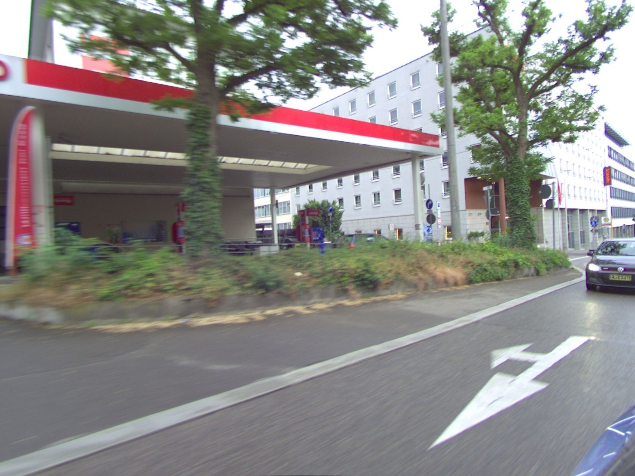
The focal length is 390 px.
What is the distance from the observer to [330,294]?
8548 millimetres

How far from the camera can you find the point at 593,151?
59.8 meters

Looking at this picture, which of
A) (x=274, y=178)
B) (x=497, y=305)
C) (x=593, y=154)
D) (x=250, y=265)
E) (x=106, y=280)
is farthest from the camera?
(x=593, y=154)

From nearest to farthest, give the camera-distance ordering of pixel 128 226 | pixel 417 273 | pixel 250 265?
1. pixel 250 265
2. pixel 417 273
3. pixel 128 226

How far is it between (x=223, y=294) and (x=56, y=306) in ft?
8.31

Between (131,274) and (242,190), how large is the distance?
78.5ft

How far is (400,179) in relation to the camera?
42.9 metres

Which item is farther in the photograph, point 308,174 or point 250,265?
point 308,174

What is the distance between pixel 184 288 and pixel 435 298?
18.8 ft

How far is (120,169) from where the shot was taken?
67.9ft

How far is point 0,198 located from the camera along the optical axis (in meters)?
20.6

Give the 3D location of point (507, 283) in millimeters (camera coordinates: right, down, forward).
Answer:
(5698, 1326, 12069)

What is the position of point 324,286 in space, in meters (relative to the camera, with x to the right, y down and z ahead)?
(0.15, 1.00, 8.42)

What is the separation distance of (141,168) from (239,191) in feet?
31.5

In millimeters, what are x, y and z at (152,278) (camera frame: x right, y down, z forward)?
(-2786, 660, 6573)

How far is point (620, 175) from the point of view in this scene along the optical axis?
253 ft

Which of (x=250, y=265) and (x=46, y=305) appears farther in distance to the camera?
(x=250, y=265)

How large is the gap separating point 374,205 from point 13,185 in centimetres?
3920

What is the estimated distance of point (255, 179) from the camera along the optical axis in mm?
26898

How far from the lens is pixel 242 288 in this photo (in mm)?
7267

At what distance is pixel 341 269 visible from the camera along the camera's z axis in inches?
345

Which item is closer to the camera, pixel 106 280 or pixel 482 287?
pixel 106 280

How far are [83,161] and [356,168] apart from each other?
15.3 meters
